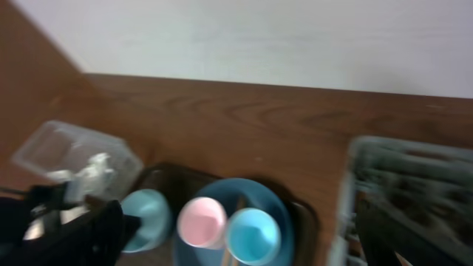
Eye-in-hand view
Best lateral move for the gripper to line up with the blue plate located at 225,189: left.
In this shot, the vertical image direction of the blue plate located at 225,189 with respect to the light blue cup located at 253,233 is up.
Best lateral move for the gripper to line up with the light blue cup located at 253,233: right.
